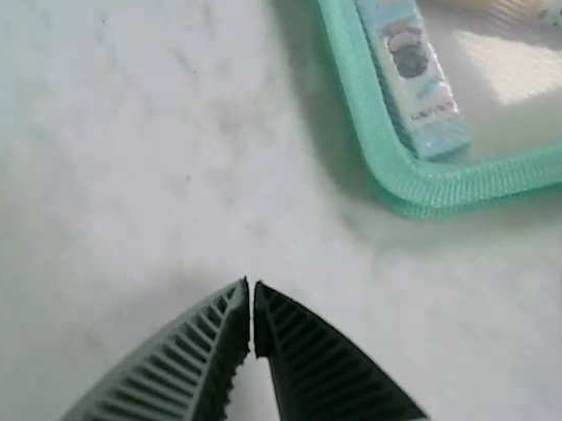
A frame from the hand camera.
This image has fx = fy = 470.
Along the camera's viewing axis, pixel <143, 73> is 18 centimetres out.
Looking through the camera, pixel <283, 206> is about 16 centimetres away.
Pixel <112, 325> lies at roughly 16 centimetres from the camera.
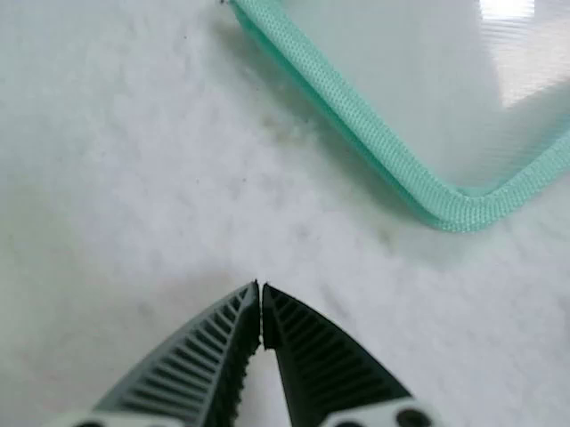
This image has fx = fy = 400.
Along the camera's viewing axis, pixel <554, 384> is 13 centimetres out.
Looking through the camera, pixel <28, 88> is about 18 centimetres away.
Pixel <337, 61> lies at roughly 17 centimetres from the camera.
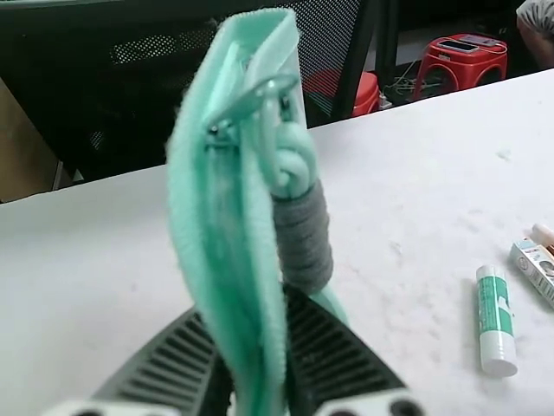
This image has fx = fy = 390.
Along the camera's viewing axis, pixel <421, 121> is 49 centimetres out.
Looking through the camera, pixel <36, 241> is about 38 centimetres away.
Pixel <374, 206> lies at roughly 38 centimetres from the camera.
